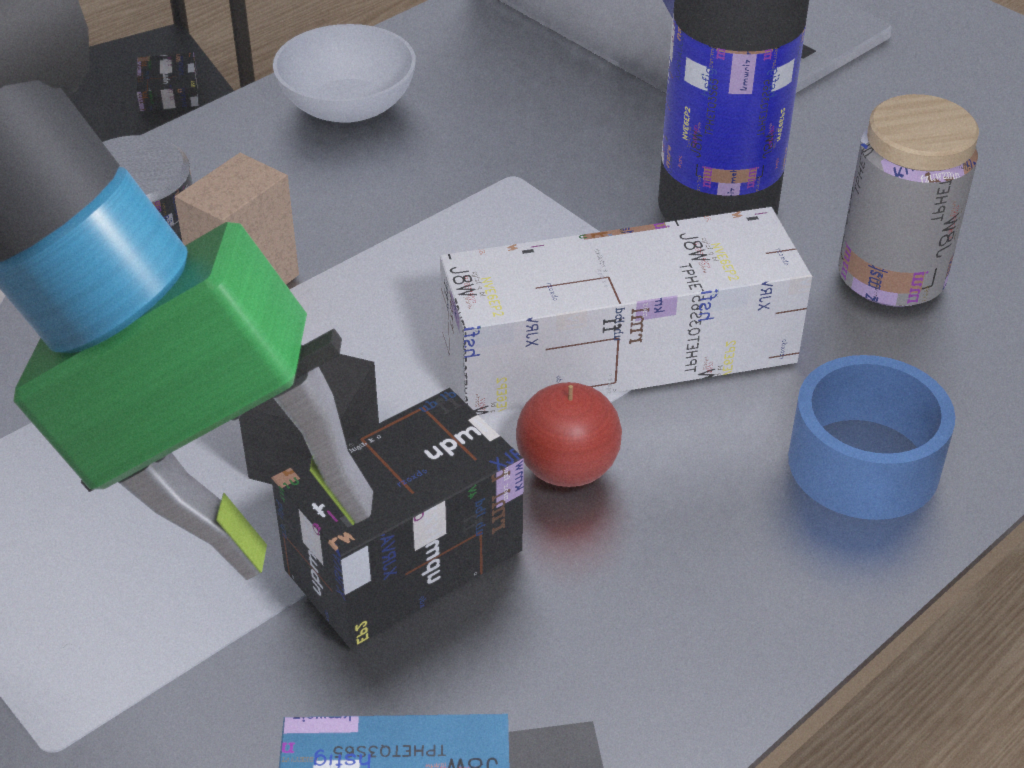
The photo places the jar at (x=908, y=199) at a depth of 102 centimeters.
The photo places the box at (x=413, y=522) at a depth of 84 centimeters.
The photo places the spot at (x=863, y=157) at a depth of 103 centimeters.
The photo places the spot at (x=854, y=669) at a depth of 86 centimeters.
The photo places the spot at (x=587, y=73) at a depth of 129 centimeters.
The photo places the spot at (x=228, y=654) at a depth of 87 centimeters.
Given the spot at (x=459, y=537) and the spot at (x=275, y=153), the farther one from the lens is the spot at (x=275, y=153).
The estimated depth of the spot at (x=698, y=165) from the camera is 110 centimeters.
